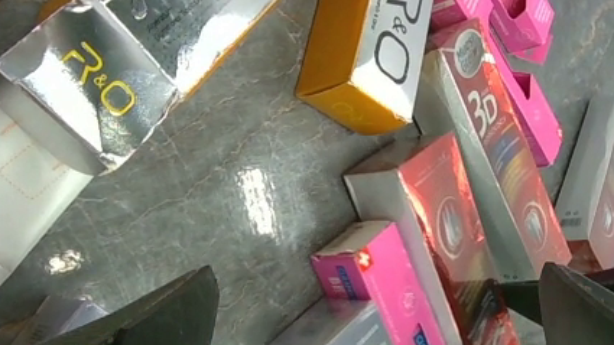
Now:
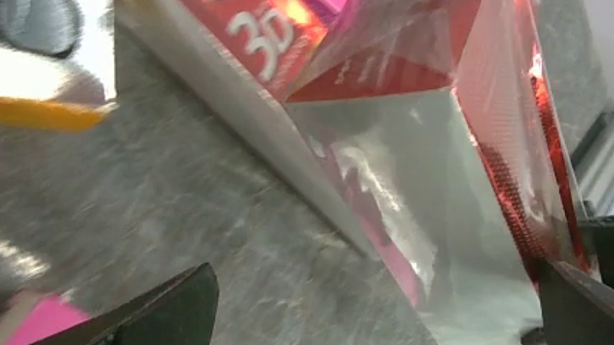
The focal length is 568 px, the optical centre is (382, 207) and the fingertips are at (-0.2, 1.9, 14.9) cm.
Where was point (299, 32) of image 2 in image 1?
[500, 115]
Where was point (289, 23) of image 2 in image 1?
[496, 107]
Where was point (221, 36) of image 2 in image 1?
[465, 100]
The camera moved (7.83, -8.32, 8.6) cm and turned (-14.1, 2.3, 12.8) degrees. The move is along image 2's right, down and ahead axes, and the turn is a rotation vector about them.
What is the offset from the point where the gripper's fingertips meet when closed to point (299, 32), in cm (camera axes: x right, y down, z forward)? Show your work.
Match in image 1: (500, 115)
Lens distortion: small
With the camera's turn undone = (500, 115) rotated by (14.1, -2.3, -12.8) degrees = (444, -59)
Parallax in x = 444 - 299 = 145 px
Pixels from centre = 444 - 382 = 62 px
Depth = (focal length * move right - pixels from centre * move ahead) / parallax = (568 * 7.83 - 62 * 8.6) / 145 = (4447.44 - 533.2) / 145 = 3914.24 / 145 = 27.0 cm
Right of the camera = (x - centre x) * depth / focal length = (299 - 382) * 27.0 / 568 = -3.9 cm
Down from the camera = (y - centre y) * depth / focal length = (32 - 207) * 27.0 / 568 = -8.3 cm
From the fingertips = (right, down, depth) - fingertips = (-3.9, -8.3, 27.0) - (-0.2, 1.9, 14.9) = (-3.7, -10.2, 12.1) cm
If I closed now, would that point be between the fingertips? no
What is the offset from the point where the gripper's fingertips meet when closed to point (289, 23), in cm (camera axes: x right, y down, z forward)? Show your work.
Match in image 1: (496, 107)
Lens distortion: small
With the camera's turn undone = (496, 107) rotated by (14.1, -2.3, -12.8) degrees = (438, -67)
Parallax in x = 438 - 289 = 149 px
Pixels from centre = 438 - 382 = 56 px
Depth = (focal length * move right - pixels from centre * move ahead) / parallax = (568 * 7.83 - 56 * 8.6) / 149 = (4447.44 - 481.6) / 149 = 3965.84 / 149 = 26.6 cm
Right of the camera = (x - centre x) * depth / focal length = (289 - 382) * 26.6 / 568 = -4.4 cm
Down from the camera = (y - centre y) * depth / focal length = (23 - 207) * 26.6 / 568 = -8.6 cm
From the fingertips = (right, down, depth) - fingertips = (-4.4, -8.6, 26.6) - (-0.2, 1.9, 14.9) = (-4.2, -10.5, 11.7) cm
If I closed now, would that point be between the fingertips? no
